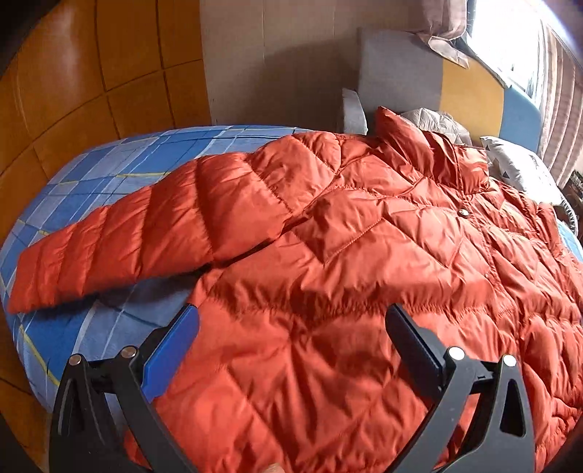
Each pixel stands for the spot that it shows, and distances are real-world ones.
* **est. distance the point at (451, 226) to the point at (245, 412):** 23.4 centimetres.
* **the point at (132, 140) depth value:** 43.0 centimetres.
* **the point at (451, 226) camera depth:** 18.4 centimetres.
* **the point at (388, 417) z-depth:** 8.3 centimetres.
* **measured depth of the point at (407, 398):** 8.9 centimetres.
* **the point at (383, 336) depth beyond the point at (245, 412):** 2.1 centimetres.
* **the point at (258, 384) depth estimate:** 10.5 centimetres.
